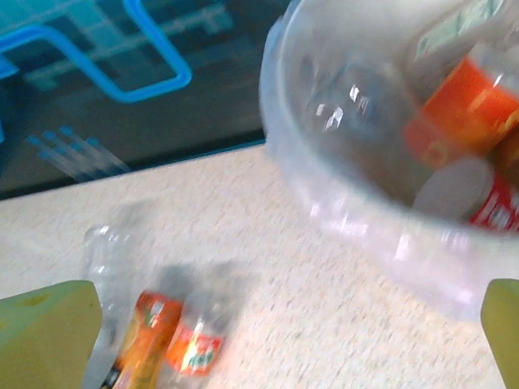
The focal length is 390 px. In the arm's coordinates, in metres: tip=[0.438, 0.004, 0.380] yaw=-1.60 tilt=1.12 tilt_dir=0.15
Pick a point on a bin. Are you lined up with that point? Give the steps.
Bin: at (362, 211)
Where the gripper would land, going straight down: below the picture
Gap right in the picture ≈ 0.008 m
Gap up in the picture ≈ 0.060 m
Picture right, in the arm's axes = (cos(yaw), sin(yaw)) = (cos(-1.60), sin(-1.60)) = (-0.029, -1.000)
Picture up, in the arm's axes = (-sin(yaw), cos(yaw)) = (1.000, -0.029)
Move = gap right * picture right + gap up * picture up = 0.008 * (-0.029, -1.000) + 0.060 * (1.000, -0.029) = (0.060, -0.010) m
New position = tip + move = (0.438, 0.004) + (0.060, -0.010) = (0.498, -0.006) m
Length of the move = sqrt(0.060^2 + (-0.010)^2) = 0.061 m
Lined up (within 0.02 m)? 0.061 >= 0.02, so no
